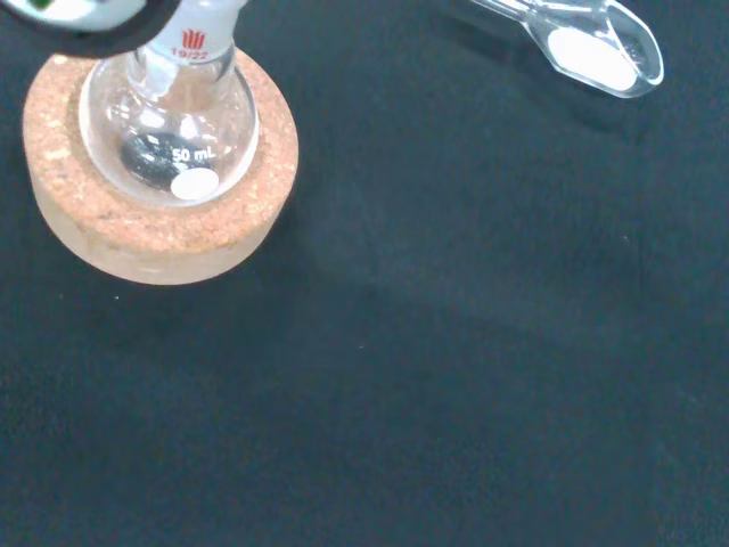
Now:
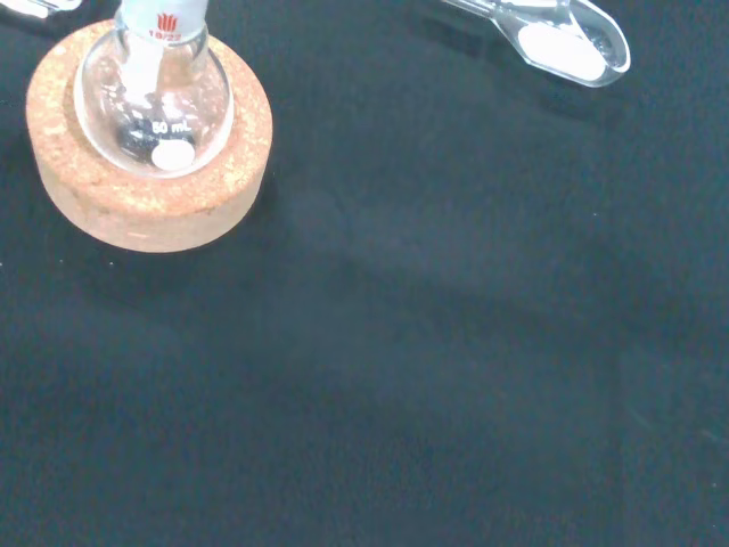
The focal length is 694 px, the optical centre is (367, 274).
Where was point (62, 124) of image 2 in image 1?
[65, 147]
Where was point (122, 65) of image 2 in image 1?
[136, 83]
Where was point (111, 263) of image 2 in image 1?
[116, 298]
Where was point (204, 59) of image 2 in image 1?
[229, 79]
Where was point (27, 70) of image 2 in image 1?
[20, 74]
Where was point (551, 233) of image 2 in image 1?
[581, 257]
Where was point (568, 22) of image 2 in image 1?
[605, 28]
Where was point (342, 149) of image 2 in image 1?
[364, 166]
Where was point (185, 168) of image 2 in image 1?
[204, 197]
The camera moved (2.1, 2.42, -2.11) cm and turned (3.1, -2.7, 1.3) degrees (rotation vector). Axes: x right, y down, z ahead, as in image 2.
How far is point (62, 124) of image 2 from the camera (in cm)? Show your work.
Match in image 1: (65, 147)
Lens distortion: small
Corrected for the turn = (65, 147) rotated by (-3.1, 2.7, -1.3) degrees = (103, 194)
Shift in y = 194 - 124 = 70 px
Pixels from centre = 194 - 274 = -80 px
Depth = (focal length × move down - pixels from centre × move ahead) / shift = (694 × 2.42 - (-80) × (-2.11)) / 70 = (1679.48 - 168.8) / 70 = 1510.68 / 70 = 21.6 cm
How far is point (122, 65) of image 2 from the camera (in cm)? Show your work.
Match in image 1: (136, 83)
Lens distortion: small
Corrected for the turn = (136, 83) rotated by (-3.1, 2.7, -1.3) degrees = (171, 130)
Shift in y = 130 - 65 = 65 px
Pixels from centre = 130 - 274 = -144 px
Depth = (focal length × move down - pixels from centre × move ahead) / shift = (694 × 2.42 - (-144) × (-2.11)) / 65 = (1679.48 - 303.84) / 65 = 1375.64 / 65 = 21.2 cm
